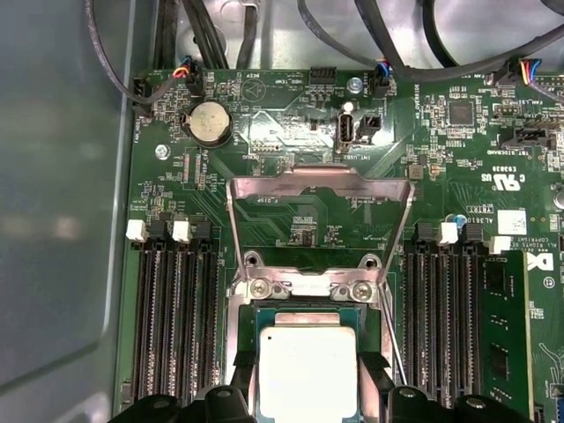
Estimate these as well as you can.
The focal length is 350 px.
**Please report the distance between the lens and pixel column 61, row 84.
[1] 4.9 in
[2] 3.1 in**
[1] 4.9 in

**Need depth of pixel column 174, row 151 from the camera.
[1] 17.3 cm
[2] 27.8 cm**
[1] 17.3 cm

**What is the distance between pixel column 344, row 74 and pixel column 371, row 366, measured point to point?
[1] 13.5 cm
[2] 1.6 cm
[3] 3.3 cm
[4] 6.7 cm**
[1] 13.5 cm

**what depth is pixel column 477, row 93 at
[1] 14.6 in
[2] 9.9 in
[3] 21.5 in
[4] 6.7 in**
[4] 6.7 in

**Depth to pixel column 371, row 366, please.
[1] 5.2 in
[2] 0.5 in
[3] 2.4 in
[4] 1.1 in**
[1] 5.2 in

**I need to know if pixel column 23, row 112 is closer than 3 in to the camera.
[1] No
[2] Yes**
[1] No

